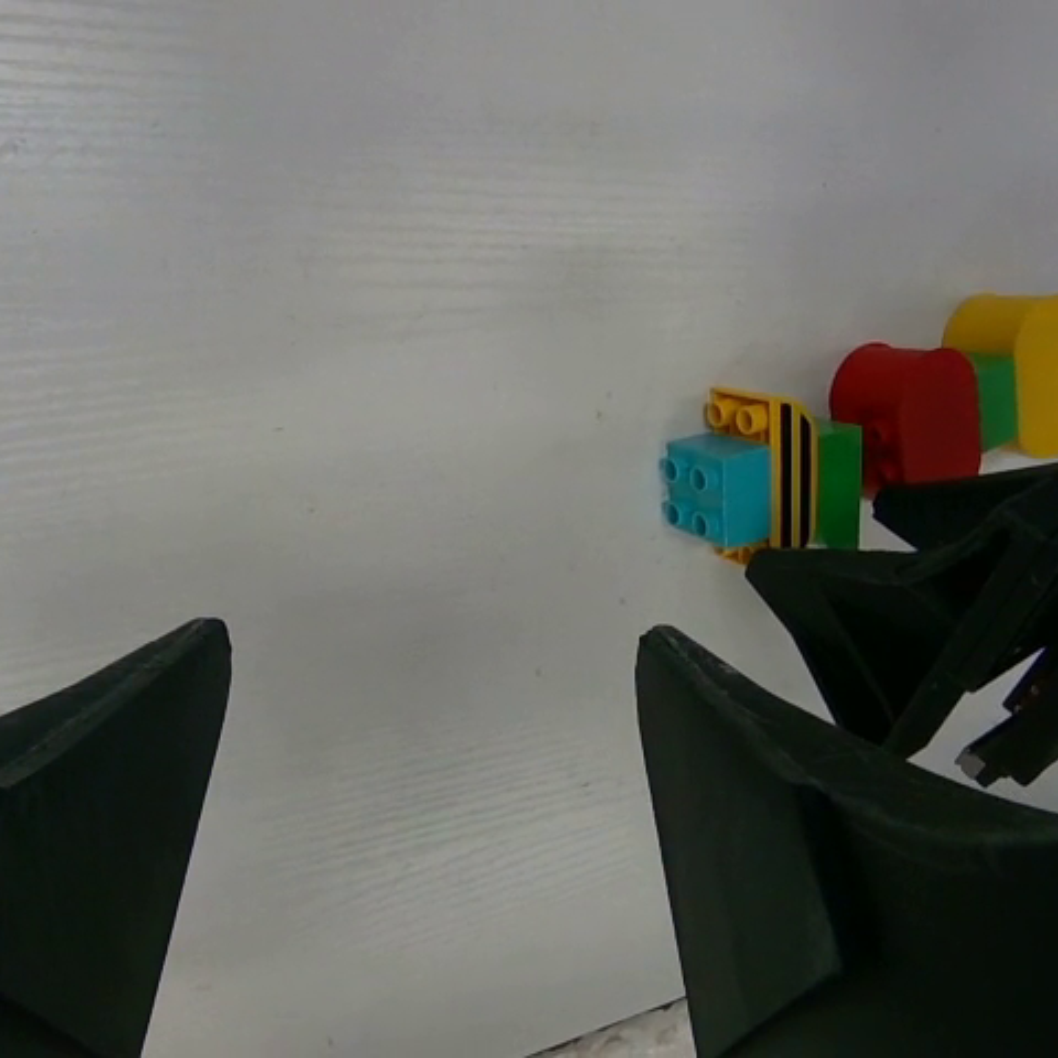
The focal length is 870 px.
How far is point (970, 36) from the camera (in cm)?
30.4
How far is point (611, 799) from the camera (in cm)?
33.1
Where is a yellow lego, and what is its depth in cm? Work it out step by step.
Pixel: (768, 419)
Opposite edges: (743, 390), (812, 523)
Size in pixels = √((812 − 743)² + (523 − 390)²) = 150 px
Actual size ≈ 5.0 cm
Depth = focal length × actual size ÷ size in pixels = 870 × 5.0 ÷ 150 = 29.0 cm
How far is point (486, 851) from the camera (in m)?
0.315
